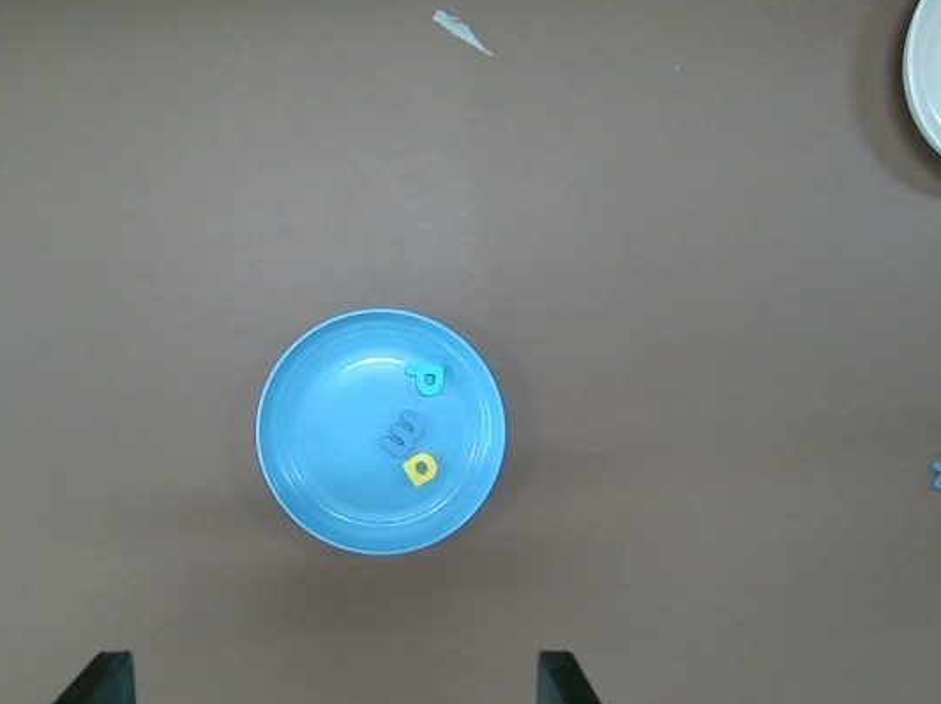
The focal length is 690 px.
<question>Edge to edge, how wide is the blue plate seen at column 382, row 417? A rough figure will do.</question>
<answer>Roughly 20 cm.</answer>
